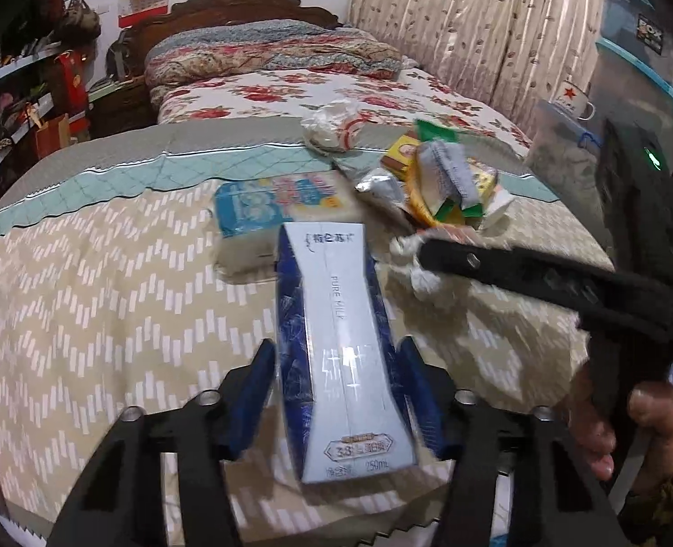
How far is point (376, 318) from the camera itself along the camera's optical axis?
118mm

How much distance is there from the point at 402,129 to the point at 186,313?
20.16 inches

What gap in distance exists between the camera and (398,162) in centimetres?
29.2

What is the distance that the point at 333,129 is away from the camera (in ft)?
0.972

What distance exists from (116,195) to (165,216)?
8.7 centimetres

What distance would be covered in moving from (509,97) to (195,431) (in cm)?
165.0

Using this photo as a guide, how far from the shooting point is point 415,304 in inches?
7.49

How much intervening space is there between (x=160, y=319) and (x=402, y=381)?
0.143m

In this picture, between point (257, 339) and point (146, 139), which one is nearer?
point (257, 339)

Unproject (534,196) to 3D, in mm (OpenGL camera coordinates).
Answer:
(373, 147, -411)

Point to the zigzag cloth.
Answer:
[98,291]

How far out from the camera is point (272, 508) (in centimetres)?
9.3

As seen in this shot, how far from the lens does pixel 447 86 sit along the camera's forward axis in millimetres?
1303

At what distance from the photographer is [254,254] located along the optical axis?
170mm

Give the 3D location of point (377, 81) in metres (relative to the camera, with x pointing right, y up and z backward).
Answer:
(0.204, 0.969, -1.140)

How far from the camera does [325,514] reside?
9.5cm

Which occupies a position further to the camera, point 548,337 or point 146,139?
point 146,139

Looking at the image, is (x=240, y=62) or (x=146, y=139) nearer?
(x=146, y=139)
